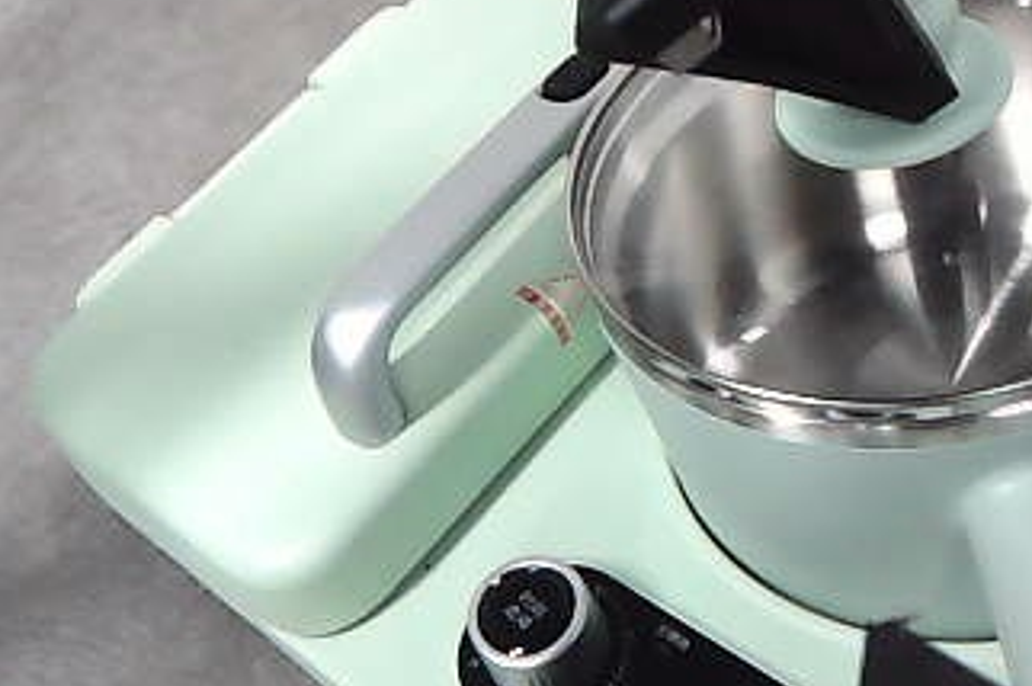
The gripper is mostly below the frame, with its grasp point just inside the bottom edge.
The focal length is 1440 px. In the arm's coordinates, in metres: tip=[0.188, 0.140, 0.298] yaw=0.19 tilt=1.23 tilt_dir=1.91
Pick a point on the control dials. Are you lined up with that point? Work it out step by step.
Control dials: pixel (540, 629)
Where the gripper would land if lowered vertically: below the picture
Offset right in the picture ~ -0.044 m
Offset up in the picture ~ 0.147 m
Picture right, in the arm's axes = (cos(yaw), sin(yaw)) = (cos(0.19), sin(0.19)) = (0.982, 0.189)
Picture up, in the arm's axes = (-sin(yaw), cos(yaw)) = (-0.189, 0.982)
Move = offset right * picture right + offset up * picture up = -0.044 * (0.982, 0.189) + 0.147 * (-0.189, 0.982) = (-0.071, 0.136) m
Goal = tip + move = (0.188, 0.140) + (-0.071, 0.136) = (0.117, 0.276) m
Distance to move = sqrt((-0.071)**2 + 0.136**2) = 0.153 m
Lined up (within 0.02 m)? 0.153 >= 0.02, so no
